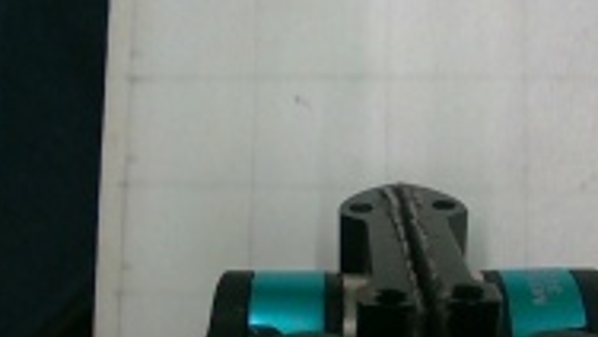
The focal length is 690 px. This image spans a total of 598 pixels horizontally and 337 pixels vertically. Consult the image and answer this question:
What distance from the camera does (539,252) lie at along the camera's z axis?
11.4 cm

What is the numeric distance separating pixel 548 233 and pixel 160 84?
73 mm

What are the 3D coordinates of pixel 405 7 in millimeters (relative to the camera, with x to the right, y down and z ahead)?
(19, -28, 124)

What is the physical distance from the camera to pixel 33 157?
0.210 metres

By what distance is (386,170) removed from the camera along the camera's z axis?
4.70 inches

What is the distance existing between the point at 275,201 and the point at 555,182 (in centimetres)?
4.8

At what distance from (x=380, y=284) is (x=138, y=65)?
0.240 feet

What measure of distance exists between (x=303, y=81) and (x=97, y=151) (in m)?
0.109

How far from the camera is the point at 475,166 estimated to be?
117 millimetres

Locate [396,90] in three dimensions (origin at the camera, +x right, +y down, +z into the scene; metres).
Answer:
(0.017, -0.013, 0.121)

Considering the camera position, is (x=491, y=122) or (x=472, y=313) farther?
(x=491, y=122)

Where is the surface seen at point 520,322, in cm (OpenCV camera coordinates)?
(2.3, 1.6, 7.1)

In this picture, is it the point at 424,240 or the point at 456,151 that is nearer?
the point at 424,240

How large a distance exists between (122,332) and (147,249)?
0.015 m

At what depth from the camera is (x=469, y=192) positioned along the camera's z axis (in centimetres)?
11.7

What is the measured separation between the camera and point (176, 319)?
120mm

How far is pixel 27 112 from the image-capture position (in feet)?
0.691

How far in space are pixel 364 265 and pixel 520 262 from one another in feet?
0.123

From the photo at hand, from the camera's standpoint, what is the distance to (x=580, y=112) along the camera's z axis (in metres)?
0.117

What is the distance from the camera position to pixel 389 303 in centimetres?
7.1
